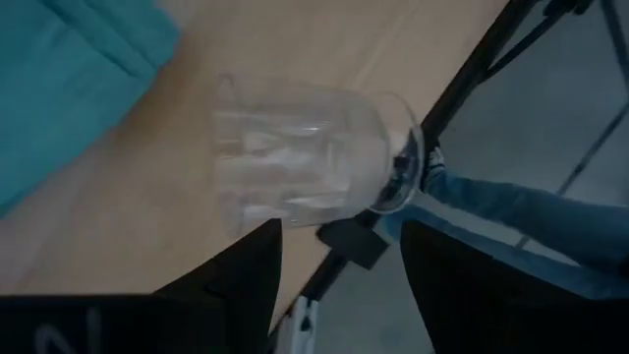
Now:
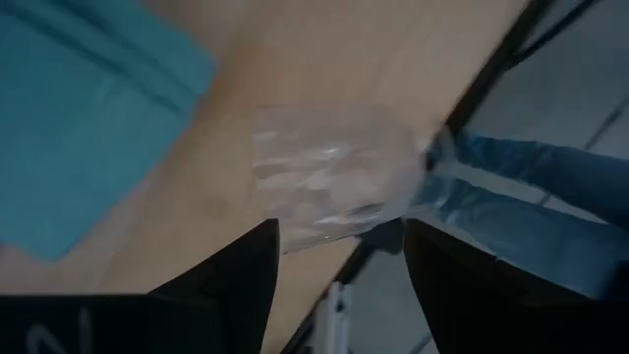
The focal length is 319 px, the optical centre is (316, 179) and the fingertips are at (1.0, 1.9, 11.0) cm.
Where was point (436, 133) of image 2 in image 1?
[411, 130]
